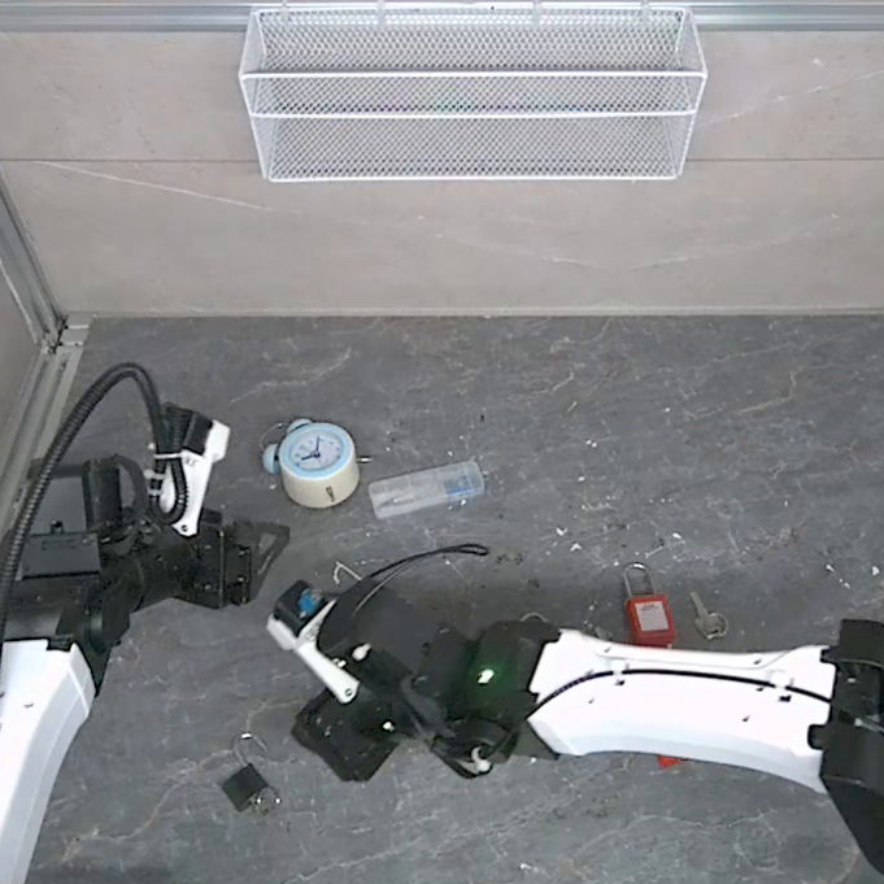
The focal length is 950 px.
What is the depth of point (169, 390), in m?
1.168
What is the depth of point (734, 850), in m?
0.826
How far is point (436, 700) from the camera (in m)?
0.621
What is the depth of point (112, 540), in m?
0.655
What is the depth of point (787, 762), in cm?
48.4
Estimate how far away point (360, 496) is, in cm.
105.2
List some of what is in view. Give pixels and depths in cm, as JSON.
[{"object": "small black padlock", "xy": [245, 785], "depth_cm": 85.9}, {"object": "white wire basket", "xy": [325, 114], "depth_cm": 101.2}]
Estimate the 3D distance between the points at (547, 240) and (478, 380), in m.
0.196
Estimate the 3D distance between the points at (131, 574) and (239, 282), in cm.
63.1
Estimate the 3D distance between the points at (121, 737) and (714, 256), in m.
0.875
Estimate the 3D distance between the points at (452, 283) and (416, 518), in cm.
34.6
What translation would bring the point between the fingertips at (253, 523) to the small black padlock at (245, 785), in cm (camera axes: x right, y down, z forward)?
-1.6, 24.3, 4.1
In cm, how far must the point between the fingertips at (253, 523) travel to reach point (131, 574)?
16.5
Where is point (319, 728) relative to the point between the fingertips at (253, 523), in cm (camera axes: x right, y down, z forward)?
7.4, 13.8, -11.4
